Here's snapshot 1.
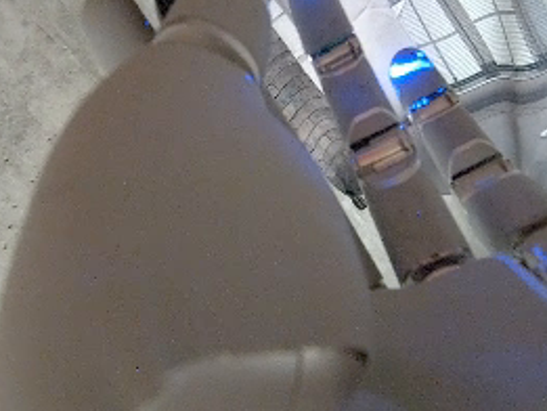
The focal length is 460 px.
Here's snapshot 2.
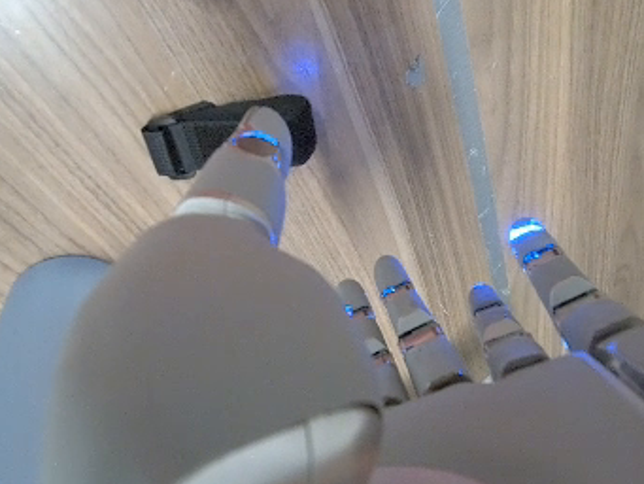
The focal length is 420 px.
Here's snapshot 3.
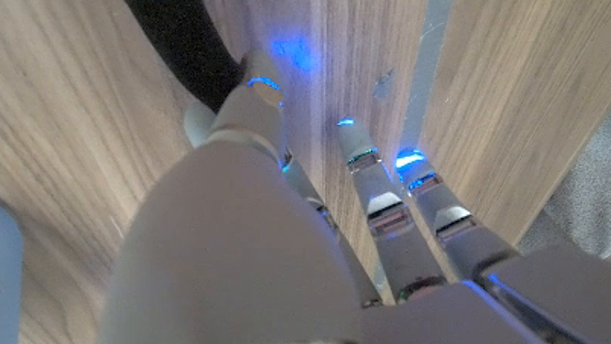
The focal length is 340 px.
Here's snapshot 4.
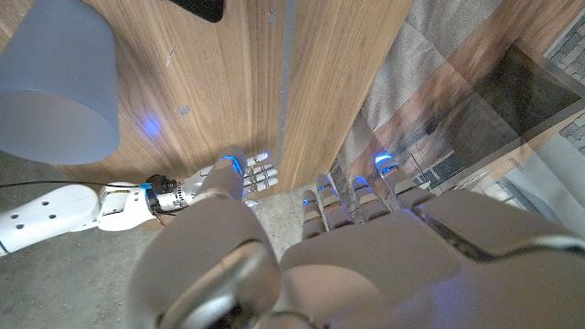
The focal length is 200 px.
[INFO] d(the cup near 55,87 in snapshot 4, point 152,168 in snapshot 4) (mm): 366
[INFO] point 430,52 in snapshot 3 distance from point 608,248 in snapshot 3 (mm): 368
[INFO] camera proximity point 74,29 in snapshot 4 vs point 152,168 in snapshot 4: point 74,29 in snapshot 4
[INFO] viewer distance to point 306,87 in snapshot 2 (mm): 263
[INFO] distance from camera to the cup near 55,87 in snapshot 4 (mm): 162
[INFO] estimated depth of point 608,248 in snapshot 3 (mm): 419
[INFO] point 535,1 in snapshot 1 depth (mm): 434
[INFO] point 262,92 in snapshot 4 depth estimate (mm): 438
